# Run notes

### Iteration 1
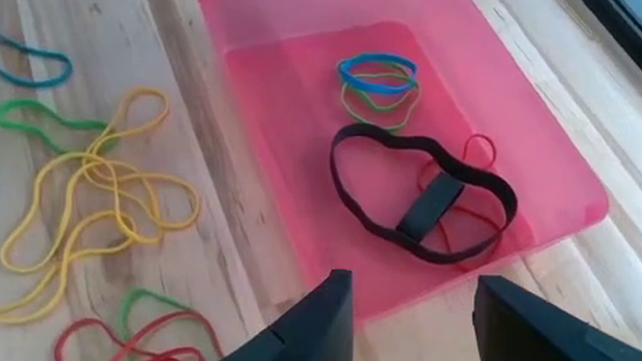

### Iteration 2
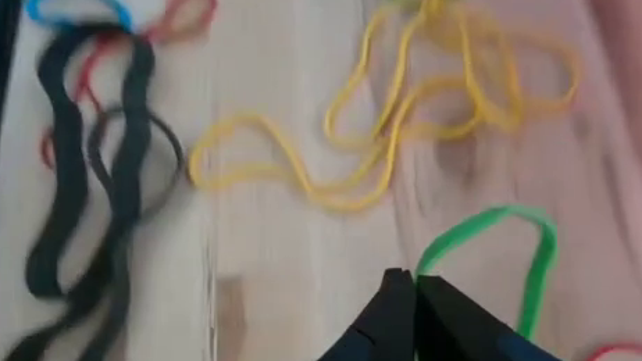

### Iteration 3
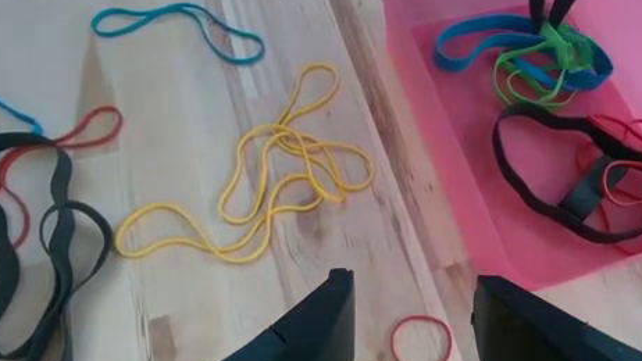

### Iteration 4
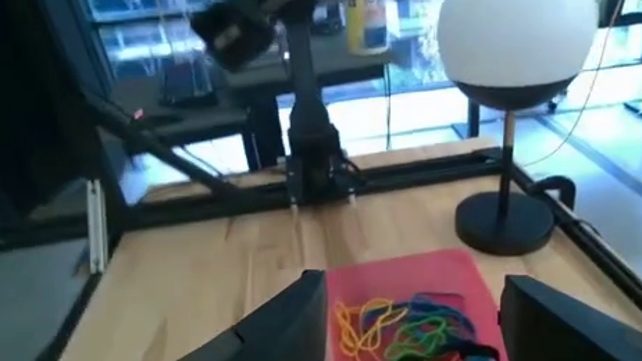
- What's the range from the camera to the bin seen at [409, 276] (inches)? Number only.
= 22.8
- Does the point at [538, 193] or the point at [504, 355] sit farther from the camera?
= point at [538, 193]
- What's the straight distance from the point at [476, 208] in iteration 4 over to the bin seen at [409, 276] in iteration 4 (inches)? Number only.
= 8.3
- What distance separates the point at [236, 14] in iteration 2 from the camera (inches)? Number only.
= 9.8
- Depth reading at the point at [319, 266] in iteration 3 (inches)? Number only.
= 11.3
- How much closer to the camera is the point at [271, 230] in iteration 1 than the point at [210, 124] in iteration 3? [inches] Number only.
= 2.0
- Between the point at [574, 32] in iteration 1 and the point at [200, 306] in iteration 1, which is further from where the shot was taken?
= point at [574, 32] in iteration 1
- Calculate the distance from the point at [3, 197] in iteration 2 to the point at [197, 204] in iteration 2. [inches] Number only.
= 4.7
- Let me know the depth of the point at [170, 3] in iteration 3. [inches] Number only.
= 15.7
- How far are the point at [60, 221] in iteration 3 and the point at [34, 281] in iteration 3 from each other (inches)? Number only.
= 1.6
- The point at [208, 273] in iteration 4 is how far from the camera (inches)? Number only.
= 27.2
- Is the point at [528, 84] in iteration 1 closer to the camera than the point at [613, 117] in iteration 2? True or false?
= false
